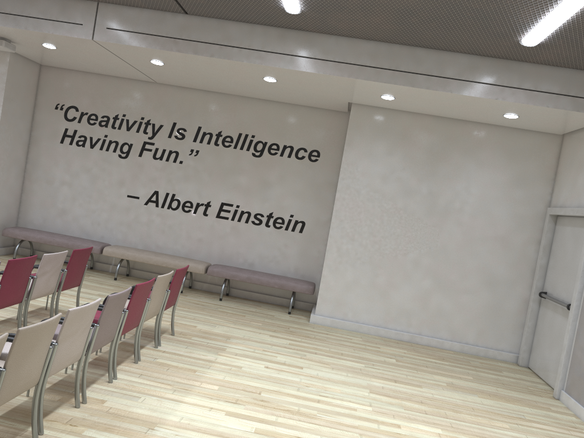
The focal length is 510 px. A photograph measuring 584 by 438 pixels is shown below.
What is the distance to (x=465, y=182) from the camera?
304 inches

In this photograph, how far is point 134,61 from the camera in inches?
299

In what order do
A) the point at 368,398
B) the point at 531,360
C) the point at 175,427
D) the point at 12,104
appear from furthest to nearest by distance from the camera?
the point at 12,104 → the point at 531,360 → the point at 368,398 → the point at 175,427

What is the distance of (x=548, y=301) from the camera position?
7211 millimetres

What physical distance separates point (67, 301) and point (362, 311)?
429 cm

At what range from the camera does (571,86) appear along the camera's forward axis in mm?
6094

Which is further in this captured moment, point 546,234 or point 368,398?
point 546,234

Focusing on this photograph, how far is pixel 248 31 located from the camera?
647 centimetres

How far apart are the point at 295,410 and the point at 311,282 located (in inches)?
159

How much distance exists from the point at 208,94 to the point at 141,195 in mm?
2180

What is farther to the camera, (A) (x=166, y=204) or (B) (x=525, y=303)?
(A) (x=166, y=204)

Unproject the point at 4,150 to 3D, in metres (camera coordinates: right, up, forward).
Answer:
(-4.95, 1.18, 8.71)

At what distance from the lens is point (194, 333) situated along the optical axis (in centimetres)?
639

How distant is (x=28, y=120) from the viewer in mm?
9203

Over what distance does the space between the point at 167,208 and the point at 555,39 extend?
6499mm

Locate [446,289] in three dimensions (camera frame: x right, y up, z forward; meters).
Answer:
(2.38, -1.08, 7.81)

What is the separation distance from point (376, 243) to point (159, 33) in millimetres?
4334

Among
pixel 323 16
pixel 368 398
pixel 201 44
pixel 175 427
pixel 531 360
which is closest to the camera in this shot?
pixel 175 427

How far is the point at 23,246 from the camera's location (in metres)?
9.39

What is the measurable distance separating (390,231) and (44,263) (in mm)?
4872

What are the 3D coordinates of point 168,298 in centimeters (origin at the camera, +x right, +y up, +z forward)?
(-140, -89, 572)

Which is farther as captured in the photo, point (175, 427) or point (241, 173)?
point (241, 173)

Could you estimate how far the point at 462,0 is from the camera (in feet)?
15.6
